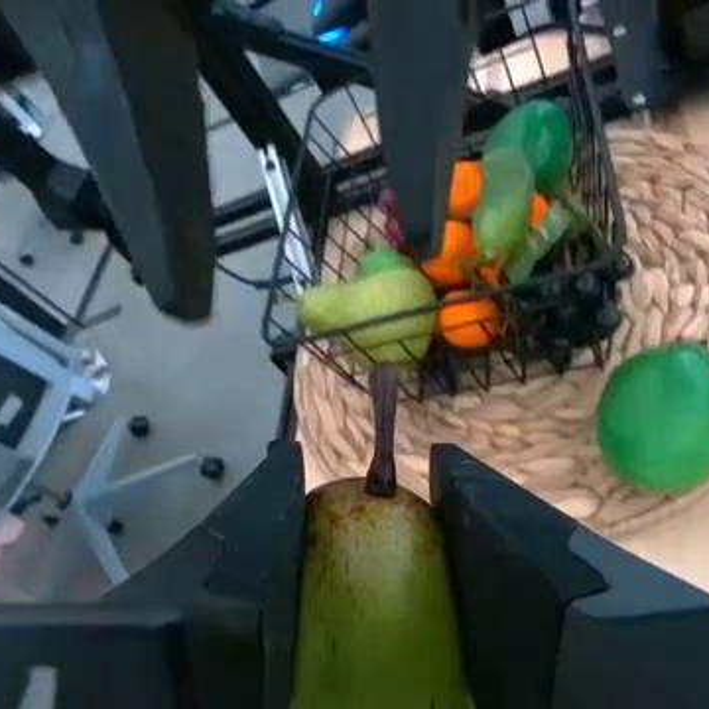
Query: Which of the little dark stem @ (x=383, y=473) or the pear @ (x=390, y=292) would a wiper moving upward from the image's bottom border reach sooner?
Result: the little dark stem
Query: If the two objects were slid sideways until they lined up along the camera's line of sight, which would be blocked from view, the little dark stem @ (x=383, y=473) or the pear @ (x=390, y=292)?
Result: the pear
